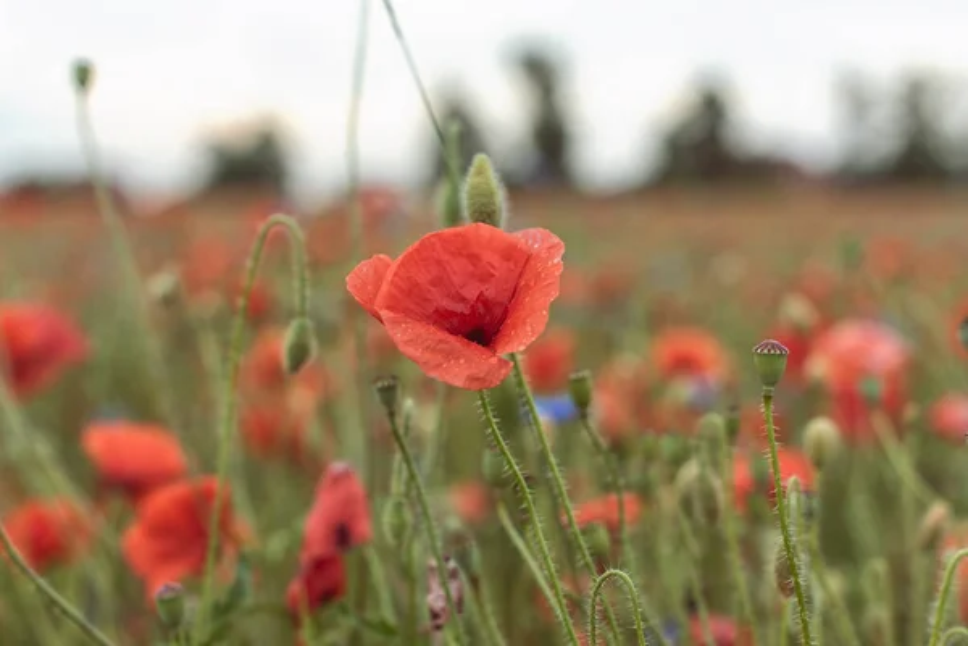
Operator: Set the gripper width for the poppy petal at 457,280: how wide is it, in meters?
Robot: 0.046 meters
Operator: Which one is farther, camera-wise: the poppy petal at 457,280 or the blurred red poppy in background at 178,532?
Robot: the blurred red poppy in background
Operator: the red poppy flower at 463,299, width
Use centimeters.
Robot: 5.6 centimeters
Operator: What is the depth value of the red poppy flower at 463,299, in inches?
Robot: 20.0 inches
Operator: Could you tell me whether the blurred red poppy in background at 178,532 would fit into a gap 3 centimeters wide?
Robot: no
